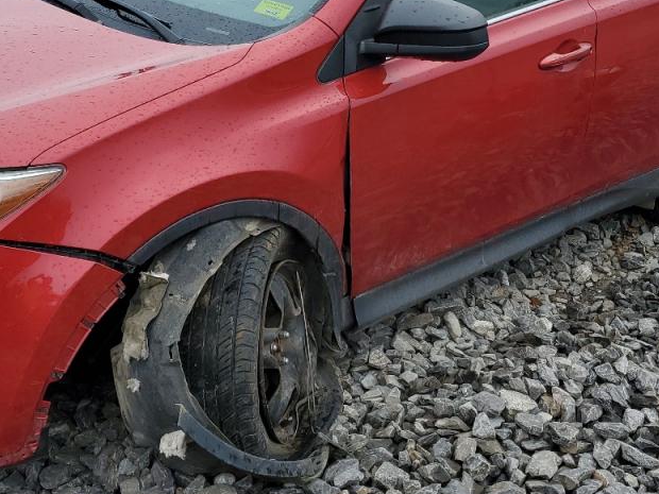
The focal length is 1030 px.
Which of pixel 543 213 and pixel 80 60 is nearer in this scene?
pixel 80 60

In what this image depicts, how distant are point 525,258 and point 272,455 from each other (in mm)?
1869

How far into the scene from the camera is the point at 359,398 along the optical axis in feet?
10.7

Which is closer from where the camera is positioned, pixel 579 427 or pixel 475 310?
pixel 579 427

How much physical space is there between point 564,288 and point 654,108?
776 mm

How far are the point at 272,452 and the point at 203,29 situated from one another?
1137mm

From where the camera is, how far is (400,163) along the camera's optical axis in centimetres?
294

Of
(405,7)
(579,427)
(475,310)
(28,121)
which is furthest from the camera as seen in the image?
(475,310)

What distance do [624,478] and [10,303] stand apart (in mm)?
1787

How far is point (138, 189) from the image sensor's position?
235 cm

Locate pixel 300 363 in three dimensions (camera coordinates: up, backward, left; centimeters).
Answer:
(-32, -283, 8)

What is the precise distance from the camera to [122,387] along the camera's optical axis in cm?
252

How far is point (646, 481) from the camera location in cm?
298

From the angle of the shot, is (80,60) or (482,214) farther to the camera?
(482,214)

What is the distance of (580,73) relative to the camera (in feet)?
11.3

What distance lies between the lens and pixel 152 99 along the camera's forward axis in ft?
7.87

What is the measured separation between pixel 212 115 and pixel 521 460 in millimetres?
1360

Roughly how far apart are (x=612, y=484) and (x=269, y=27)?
1583 millimetres

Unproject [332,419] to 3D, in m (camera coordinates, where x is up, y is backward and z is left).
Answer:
(-0.49, -2.99, -0.01)

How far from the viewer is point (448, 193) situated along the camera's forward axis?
316cm

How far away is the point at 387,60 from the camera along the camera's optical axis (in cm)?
285

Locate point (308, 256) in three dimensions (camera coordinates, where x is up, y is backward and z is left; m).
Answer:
(-0.02, -2.86, 0.06)

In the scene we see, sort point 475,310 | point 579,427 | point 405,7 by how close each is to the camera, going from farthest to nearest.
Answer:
1. point 475,310
2. point 579,427
3. point 405,7
